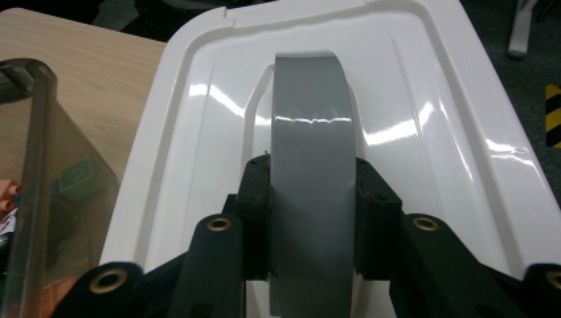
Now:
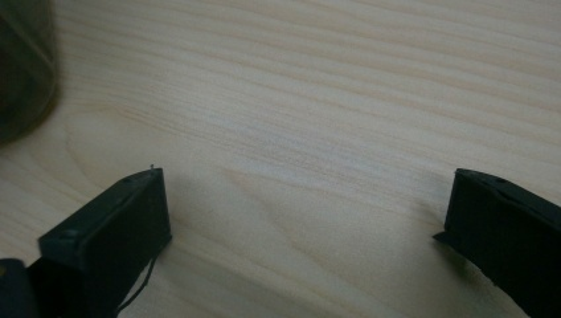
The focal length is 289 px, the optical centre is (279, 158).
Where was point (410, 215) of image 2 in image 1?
out of view
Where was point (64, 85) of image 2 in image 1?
out of view
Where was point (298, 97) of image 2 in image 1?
out of view
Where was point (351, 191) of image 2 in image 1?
out of view
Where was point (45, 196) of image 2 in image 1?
out of view
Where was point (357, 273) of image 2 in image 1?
out of view
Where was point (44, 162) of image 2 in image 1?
out of view
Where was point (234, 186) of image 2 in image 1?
out of view
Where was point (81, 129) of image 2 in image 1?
out of view
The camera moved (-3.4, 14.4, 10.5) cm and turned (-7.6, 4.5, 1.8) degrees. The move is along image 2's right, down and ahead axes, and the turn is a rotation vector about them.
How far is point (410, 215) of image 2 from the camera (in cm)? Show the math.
Same point in image 1: out of view, so can't triangulate
Estimated depth ≈ 9.8 cm
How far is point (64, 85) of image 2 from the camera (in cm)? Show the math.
Same point in image 1: out of view, so can't triangulate
Estimated depth ≈ 12.5 cm
